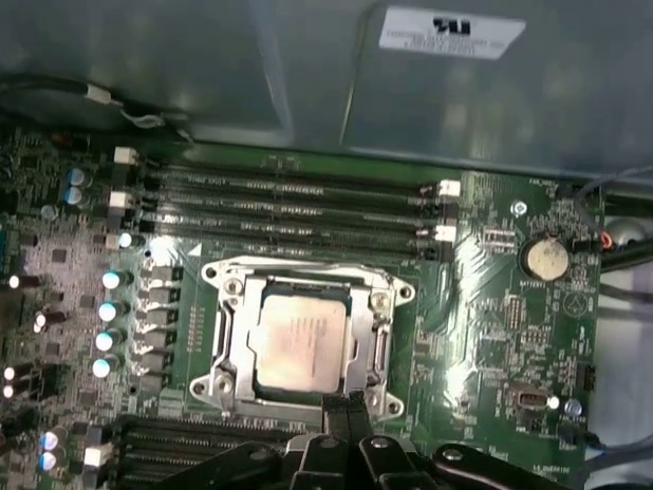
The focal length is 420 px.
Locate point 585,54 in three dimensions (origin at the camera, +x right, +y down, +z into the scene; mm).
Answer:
(61, -45, 99)

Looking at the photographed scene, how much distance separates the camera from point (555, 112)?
0.134 metres

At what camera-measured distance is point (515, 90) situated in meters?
0.122

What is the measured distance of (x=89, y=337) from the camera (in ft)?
0.650

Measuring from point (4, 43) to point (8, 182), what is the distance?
0.324 ft

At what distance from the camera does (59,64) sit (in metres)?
0.138

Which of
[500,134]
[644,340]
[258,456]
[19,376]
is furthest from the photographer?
[644,340]

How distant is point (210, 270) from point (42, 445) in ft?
0.360

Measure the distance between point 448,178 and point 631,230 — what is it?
0.107 m

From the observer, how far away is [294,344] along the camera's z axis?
0.193m

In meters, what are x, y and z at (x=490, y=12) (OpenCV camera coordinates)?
(0.034, -0.048, 0.086)

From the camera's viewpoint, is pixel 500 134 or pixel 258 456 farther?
pixel 500 134

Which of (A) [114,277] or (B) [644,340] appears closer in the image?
(A) [114,277]

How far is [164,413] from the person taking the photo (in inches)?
7.78

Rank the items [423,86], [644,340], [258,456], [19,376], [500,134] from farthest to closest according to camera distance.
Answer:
[644,340]
[19,376]
[500,134]
[423,86]
[258,456]

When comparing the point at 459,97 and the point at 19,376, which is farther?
the point at 19,376

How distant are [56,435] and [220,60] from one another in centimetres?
18.2

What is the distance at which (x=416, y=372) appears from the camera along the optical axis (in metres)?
0.202

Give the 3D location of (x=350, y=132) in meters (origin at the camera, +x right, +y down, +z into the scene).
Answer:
(0.010, -0.047, 0.175)

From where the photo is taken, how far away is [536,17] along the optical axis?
86 millimetres

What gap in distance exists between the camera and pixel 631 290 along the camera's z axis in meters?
0.223

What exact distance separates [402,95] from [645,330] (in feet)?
0.632

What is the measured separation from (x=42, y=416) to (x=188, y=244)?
10.8 centimetres
